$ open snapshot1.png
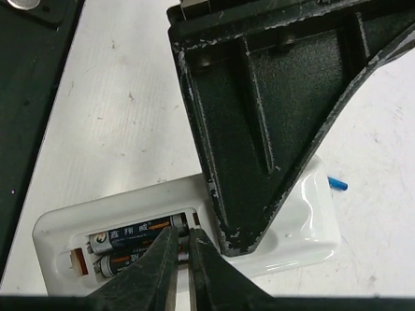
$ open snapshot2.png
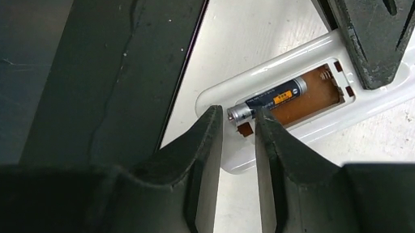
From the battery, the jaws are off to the left as seen in the photo.
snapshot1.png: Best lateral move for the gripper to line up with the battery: left.
